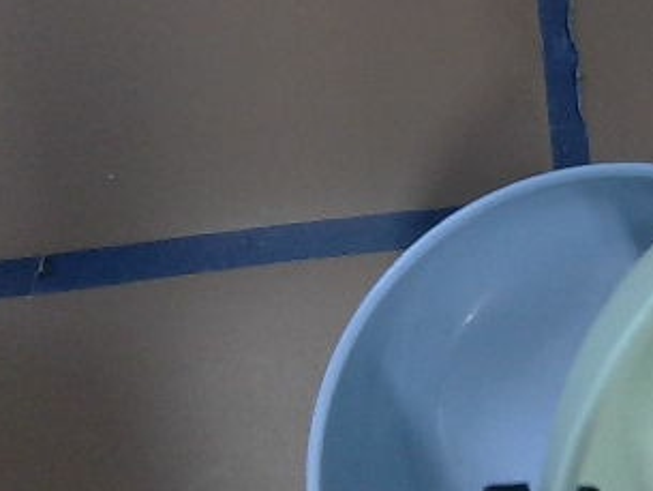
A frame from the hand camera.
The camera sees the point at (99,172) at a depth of 26.9 cm.
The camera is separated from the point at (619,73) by 25.3 cm.
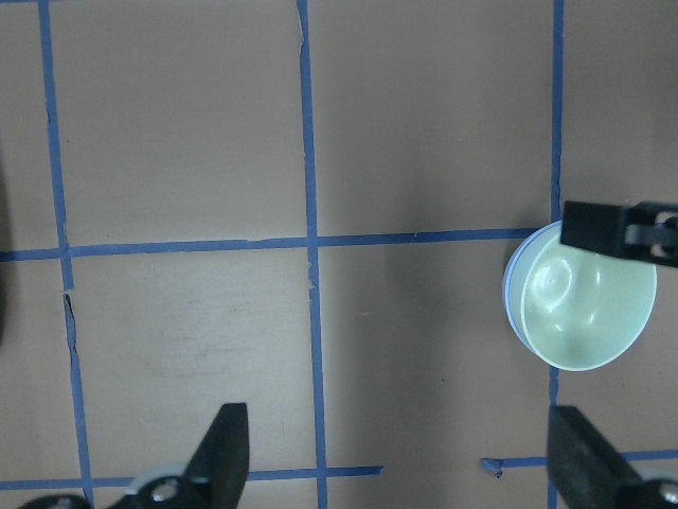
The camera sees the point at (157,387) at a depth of 50.2 cm.
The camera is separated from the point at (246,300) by 49.0 cm.
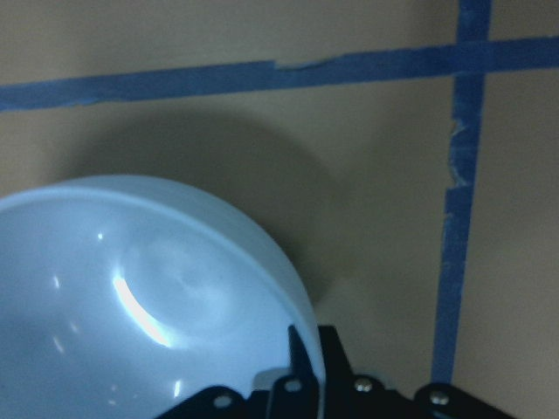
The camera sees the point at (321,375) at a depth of 11.5 cm.
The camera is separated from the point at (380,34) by 13.8 cm.
